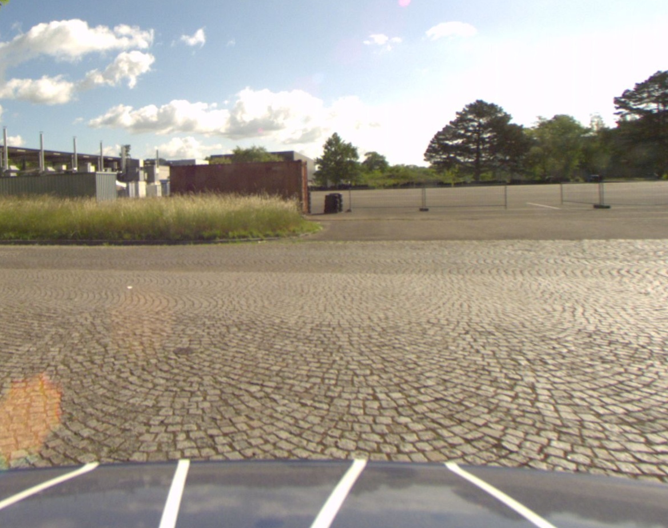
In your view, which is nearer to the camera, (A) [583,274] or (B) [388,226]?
(A) [583,274]

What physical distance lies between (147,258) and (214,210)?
17.1ft

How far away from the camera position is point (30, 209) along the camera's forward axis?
1723 cm

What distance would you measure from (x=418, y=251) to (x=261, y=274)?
4.86m

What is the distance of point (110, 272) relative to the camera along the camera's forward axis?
9904mm

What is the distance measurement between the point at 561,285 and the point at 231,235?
903cm

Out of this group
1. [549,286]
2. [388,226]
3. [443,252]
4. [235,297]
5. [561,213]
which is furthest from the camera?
[561,213]

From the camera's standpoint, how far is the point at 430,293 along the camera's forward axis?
8.30 metres

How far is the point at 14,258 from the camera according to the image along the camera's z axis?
1179cm

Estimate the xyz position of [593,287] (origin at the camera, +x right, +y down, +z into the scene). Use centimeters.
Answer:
(352, 26, 901)

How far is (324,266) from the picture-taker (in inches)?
421

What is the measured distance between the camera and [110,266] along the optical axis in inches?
413

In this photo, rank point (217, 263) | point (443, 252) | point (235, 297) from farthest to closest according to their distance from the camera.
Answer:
point (443, 252) > point (217, 263) > point (235, 297)

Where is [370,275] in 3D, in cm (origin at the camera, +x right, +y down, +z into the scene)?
(51, 18, 970)

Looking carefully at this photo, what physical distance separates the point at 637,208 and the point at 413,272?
19.3m

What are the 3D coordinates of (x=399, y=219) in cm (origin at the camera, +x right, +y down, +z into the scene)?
(228, -182, 2202)

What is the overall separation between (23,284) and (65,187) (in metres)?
17.0

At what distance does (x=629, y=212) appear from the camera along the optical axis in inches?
942

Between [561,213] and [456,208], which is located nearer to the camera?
[561,213]

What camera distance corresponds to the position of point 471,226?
1896 centimetres

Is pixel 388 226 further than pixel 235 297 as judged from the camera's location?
Yes

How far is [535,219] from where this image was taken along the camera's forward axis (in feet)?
71.6

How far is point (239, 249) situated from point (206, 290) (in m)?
5.50
